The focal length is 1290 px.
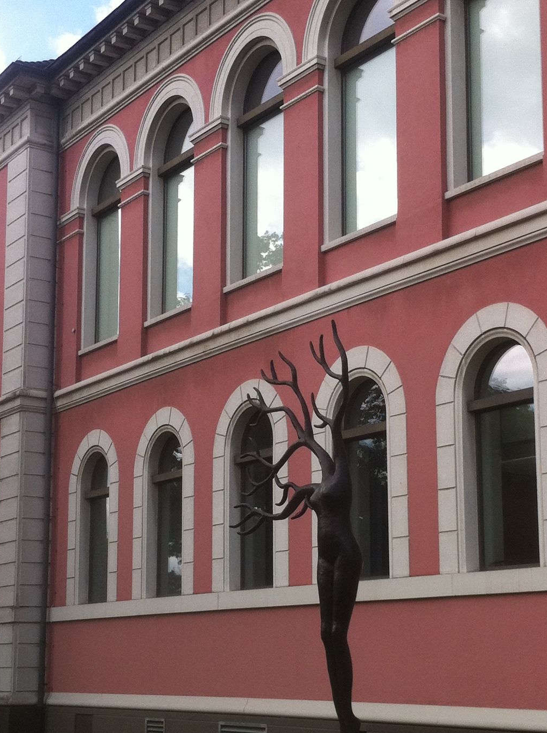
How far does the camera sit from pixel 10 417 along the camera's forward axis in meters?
27.6

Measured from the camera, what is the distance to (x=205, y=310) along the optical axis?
2305 cm

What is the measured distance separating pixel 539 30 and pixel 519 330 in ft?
13.1

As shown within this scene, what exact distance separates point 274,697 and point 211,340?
6.32 metres

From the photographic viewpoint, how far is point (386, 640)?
17525 mm

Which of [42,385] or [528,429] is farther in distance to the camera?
[42,385]

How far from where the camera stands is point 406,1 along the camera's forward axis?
19.1 m

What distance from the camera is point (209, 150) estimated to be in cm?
2361

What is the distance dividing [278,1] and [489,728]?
12.8 meters

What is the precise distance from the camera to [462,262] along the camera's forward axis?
17.4 m

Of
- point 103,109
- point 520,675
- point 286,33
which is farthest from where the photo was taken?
point 103,109

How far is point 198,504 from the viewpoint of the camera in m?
22.3

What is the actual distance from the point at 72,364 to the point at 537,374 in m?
13.3

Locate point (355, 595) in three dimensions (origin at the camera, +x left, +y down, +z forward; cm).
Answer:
(-77, 218, 1211)

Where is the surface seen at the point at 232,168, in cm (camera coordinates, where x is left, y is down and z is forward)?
(72, -349, 2316)

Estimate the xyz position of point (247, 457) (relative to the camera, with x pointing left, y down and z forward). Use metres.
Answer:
(0.28, 0.99, 13.93)

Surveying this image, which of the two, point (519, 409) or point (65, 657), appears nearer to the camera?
point (519, 409)

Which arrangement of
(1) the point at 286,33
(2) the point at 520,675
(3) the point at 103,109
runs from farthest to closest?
1. (3) the point at 103,109
2. (1) the point at 286,33
3. (2) the point at 520,675

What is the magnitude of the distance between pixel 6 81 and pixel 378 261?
12775 mm

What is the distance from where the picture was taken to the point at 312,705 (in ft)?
62.1

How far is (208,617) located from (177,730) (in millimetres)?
2073

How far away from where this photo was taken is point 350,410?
760 inches

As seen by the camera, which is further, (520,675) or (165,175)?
(165,175)
